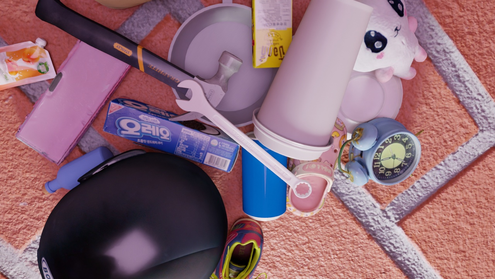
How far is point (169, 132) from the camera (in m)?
0.584
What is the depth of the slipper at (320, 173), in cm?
62.4
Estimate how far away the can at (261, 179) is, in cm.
62.5
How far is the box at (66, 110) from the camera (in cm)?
60.2
